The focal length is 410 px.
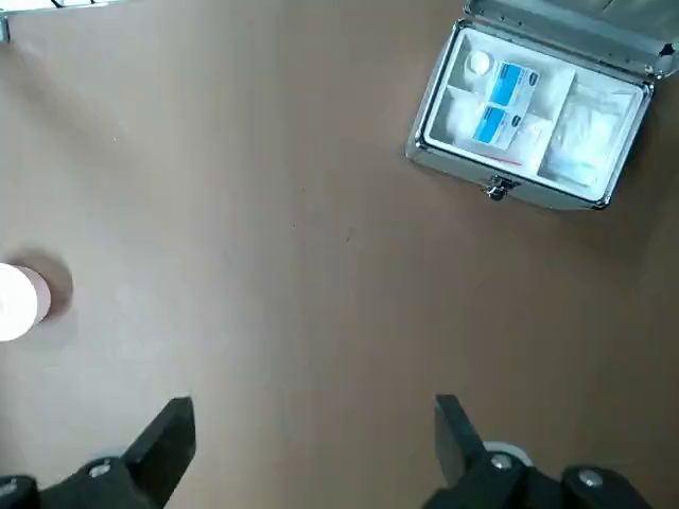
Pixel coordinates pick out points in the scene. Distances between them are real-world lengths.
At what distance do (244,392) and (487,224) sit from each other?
0.460 m

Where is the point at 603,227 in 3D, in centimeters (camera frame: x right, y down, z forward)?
(39.0, -4.3, 60.6)

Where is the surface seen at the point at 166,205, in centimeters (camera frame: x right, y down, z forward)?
(-27.0, -7.9, 63.2)

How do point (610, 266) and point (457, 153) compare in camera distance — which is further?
point (610, 266)

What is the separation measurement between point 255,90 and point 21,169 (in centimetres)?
38.8

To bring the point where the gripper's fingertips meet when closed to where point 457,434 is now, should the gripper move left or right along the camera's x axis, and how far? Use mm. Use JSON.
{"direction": "right", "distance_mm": 40}

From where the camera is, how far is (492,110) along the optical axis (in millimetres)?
493

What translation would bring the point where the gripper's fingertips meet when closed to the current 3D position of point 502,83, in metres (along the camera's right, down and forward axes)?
(0.200, -0.260, 0.328)

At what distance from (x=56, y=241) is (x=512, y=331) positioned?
0.726 metres

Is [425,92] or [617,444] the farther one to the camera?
[617,444]

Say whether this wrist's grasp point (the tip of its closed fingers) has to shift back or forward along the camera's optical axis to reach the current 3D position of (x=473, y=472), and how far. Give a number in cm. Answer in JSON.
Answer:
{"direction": "back", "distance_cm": 6.2}

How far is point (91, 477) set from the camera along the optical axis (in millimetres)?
93

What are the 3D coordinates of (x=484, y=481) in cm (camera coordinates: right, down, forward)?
(3.1, 4.9, 8.9)

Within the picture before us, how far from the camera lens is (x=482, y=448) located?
0.106m

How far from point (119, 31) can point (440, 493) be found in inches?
29.19

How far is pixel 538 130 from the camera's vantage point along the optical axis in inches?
19.66

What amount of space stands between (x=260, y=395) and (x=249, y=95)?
0.463 meters

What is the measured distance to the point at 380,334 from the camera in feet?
2.086

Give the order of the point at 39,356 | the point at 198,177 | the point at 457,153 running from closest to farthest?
the point at 457,153
the point at 198,177
the point at 39,356

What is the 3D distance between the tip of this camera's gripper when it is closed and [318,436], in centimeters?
55.3

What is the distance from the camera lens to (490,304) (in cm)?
62.4

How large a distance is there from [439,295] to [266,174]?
0.320 metres

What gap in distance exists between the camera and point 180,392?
0.660 metres

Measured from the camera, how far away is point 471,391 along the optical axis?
638mm

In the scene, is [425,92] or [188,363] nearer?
[425,92]

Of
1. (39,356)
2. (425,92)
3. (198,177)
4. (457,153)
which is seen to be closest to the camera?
(457,153)

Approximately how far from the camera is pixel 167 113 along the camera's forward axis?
618 millimetres
